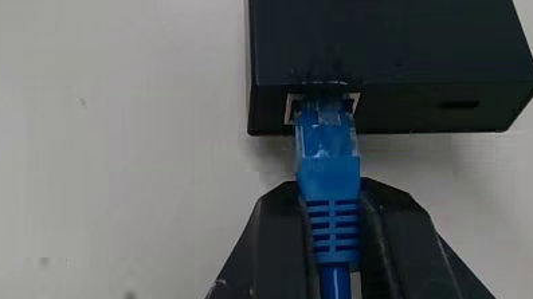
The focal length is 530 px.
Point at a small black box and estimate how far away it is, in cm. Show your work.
Pixel: (390, 16)
Edge pixels: (249, 30), (520, 26)
Apparent size = sqrt((520 - 249)^2 + (30 - 26)^2) = 271 px
True size ≈ 5.2 cm
Depth = focal length * true size / apparent size = 530 * 5.2 / 271 = 10.2 cm
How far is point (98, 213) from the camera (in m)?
0.116
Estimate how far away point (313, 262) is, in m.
0.072
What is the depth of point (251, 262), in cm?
7.1
